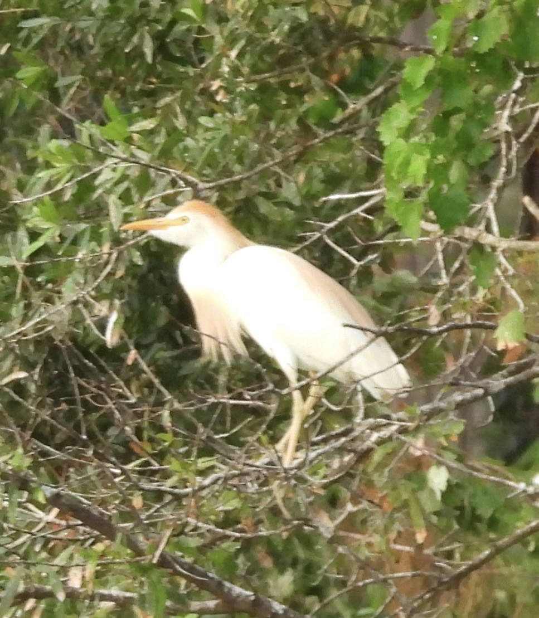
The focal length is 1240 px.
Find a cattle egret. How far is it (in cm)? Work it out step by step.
Position in the image: (274, 309)
Edge pixels: (143, 220), (391, 398)
Apparent size = sqrt((391 - 143)^2 + (398 - 220)^2) = 305 px
Physical size: about 35.0 cm
Distance from the camera = focal length * physical size / apparent size = 1240 * 35.0 / 305 = 142.3 cm
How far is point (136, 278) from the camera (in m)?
1.58
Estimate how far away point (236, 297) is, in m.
1.44
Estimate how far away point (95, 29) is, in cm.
152.0
